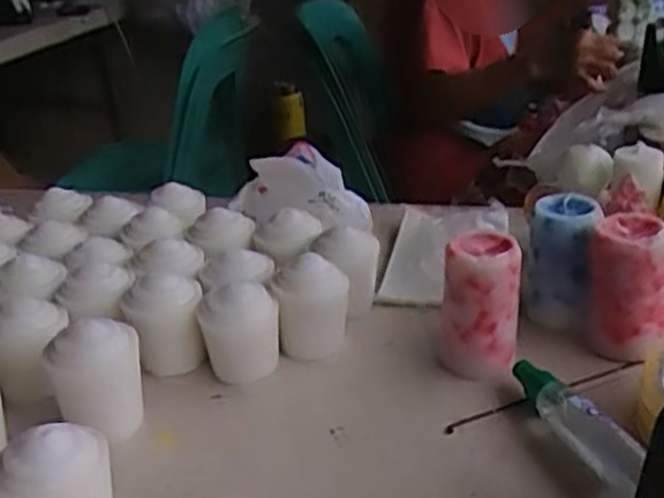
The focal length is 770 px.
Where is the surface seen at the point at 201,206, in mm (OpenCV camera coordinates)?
(-123, -40, 731)

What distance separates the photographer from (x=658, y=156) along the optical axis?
60.3 centimetres

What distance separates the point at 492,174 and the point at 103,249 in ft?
2.755

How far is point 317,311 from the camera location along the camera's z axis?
0.568 metres

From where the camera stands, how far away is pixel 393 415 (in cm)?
51.4

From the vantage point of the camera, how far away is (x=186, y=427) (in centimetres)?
50.7

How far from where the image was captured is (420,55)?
1306mm

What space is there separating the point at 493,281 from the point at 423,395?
94 millimetres

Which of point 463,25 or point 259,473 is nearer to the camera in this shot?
point 259,473

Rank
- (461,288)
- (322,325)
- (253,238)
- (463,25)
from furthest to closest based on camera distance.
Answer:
1. (463,25)
2. (253,238)
3. (322,325)
4. (461,288)

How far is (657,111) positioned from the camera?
101.0cm

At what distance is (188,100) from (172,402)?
1128 millimetres

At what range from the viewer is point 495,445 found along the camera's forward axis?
0.481 meters

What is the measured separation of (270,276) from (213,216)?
100mm

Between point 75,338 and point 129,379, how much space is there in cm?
4.3

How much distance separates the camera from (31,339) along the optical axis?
0.536 m

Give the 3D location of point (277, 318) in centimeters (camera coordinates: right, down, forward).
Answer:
(-3.9, 5.0, 55.2)

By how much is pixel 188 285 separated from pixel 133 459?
139 mm

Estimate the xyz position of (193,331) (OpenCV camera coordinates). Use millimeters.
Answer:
(-98, 58, 549)

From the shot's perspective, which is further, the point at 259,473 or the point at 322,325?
the point at 322,325

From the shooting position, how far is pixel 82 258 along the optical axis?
0.605 m

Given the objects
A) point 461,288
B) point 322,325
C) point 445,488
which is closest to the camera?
point 445,488
